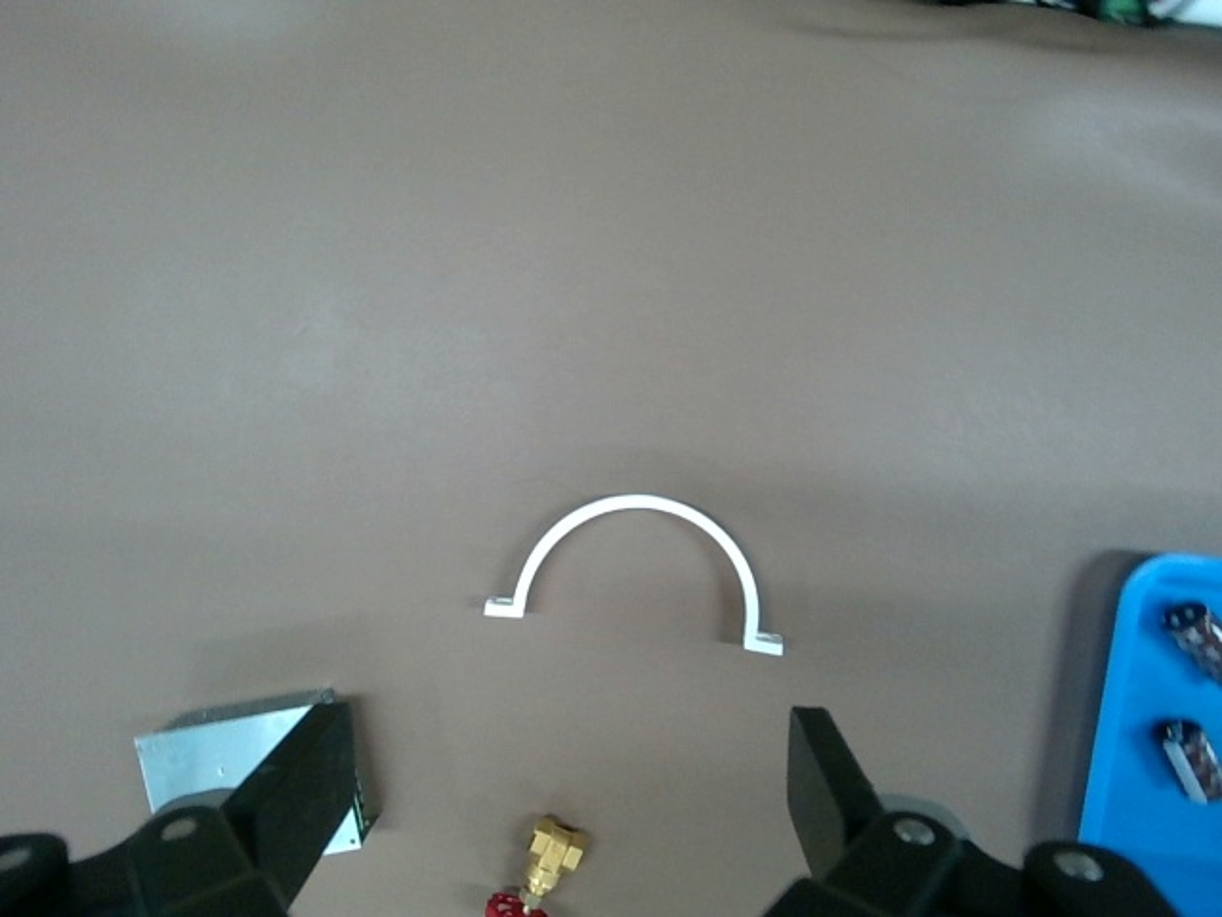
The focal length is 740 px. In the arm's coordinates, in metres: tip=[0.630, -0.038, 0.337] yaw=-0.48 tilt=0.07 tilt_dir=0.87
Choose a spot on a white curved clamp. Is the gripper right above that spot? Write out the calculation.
White curved clamp: at (757, 640)
Where the gripper would land: (595, 550)
Error right in the image ≈ 0.105 m
Error up in the image ≈ -0.059 m
Image right, in the arm's axes = (cos(yaw), sin(yaw)) = (cos(-0.48), sin(-0.48)) = (0.887, -0.462)
Image up, in the arm's axes = (-sin(yaw), cos(yaw)) = (0.462, 0.887)
Move = error right × image right + error up × image up = 0.105 × (0.887, -0.462) + (-0.059) × (0.462, 0.887) = (0.066, -0.101) m
Target = tip + move = (0.630, -0.038) + (0.066, -0.101) = (0.696, -0.139) m
Length of the move = √(0.066² + (-0.101)²) = 0.121 m
Lined up (within 0.02 m)? 0.121 ≥ 0.02, so no
